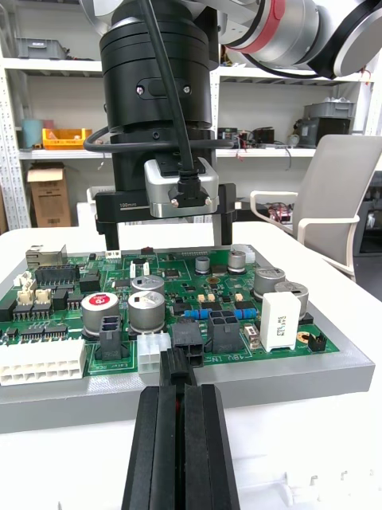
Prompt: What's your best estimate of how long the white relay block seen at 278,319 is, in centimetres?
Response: close to 2.8 centimetres

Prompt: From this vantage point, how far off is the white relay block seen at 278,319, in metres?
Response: About 0.149 metres.

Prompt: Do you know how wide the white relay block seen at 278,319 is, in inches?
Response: Looks like 0.7 inches.

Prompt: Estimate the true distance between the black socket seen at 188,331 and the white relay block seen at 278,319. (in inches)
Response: I'd say 1.7 inches.

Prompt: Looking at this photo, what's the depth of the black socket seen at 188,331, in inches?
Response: About 5.8 inches.

